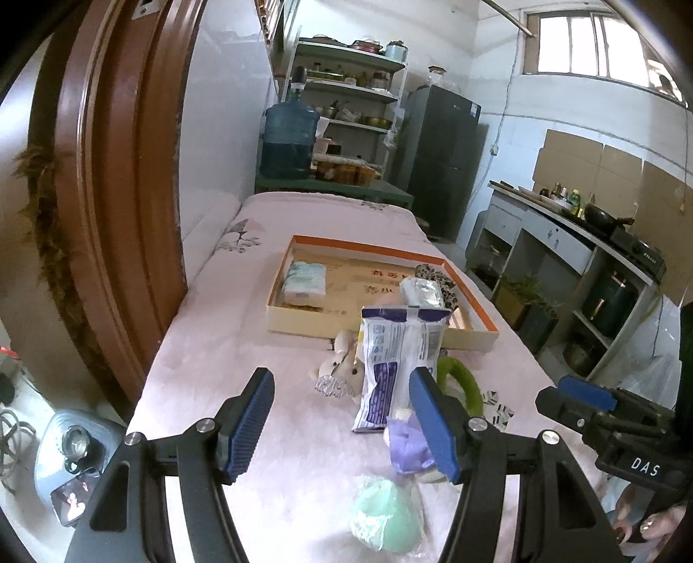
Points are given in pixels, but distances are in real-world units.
[INFO] the point at (168, 148) to the point at (458, 420) dist: 335 millimetres.
[INFO] spatial distance the point at (416, 511) to the point at (336, 407): 120 millimetres.
[INFO] closest between the point at (416, 511) and the point at (458, 420): The point at (458, 420).
[INFO] Distance (the point at (355, 357), the point at (469, 429)): 159 millimetres.
